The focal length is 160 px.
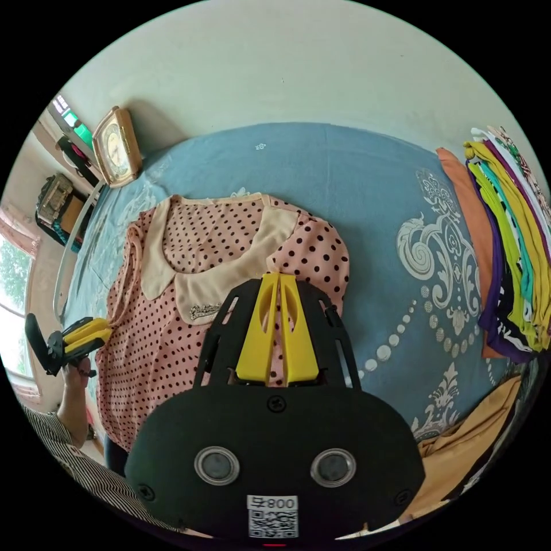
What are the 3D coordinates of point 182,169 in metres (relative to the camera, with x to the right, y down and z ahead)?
(-0.291, -0.337, 0.370)

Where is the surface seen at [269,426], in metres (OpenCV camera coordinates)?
(-0.003, 0.046, 0.039)

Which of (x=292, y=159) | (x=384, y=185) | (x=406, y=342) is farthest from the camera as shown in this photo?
(x=292, y=159)

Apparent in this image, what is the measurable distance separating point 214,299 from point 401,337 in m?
0.28

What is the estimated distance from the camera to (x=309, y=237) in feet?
0.65

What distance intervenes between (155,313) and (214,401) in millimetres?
309

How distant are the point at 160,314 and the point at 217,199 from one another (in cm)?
25.3

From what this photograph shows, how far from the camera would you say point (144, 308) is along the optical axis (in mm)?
271

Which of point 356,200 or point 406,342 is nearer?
point 406,342

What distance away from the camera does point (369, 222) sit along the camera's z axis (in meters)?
0.23

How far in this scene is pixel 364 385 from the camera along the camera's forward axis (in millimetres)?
173

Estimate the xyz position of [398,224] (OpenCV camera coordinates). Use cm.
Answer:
(20.3, -9.6, 21.8)

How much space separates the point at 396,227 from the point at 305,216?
0.513 ft

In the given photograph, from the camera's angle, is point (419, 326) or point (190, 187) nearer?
point (419, 326)

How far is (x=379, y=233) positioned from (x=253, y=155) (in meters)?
0.33

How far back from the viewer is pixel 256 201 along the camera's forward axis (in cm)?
27.4

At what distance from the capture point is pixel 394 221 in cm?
22.0

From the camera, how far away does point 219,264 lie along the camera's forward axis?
0.823ft

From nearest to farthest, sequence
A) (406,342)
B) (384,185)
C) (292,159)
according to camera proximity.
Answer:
(406,342) → (384,185) → (292,159)

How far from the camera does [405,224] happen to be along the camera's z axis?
215 mm

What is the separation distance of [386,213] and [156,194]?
598 mm

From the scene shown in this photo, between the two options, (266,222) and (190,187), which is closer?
(266,222)

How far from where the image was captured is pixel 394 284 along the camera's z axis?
19.9 cm
